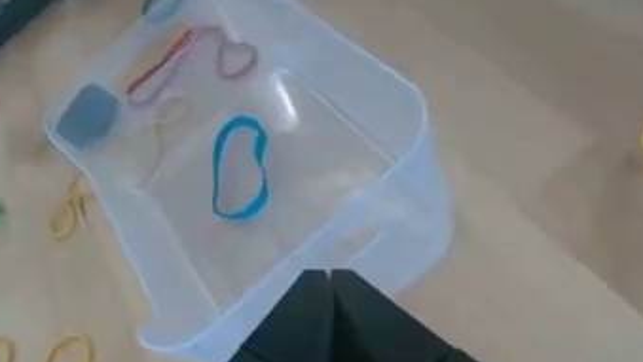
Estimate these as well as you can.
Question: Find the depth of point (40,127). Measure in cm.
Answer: About 47 cm.

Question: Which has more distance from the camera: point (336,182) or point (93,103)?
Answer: Point (93,103).

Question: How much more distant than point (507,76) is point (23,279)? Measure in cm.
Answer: About 7 cm.

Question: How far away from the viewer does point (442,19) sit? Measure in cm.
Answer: About 35 cm.

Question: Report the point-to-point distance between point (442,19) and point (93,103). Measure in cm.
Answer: About 25 cm.

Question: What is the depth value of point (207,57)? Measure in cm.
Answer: About 42 cm.

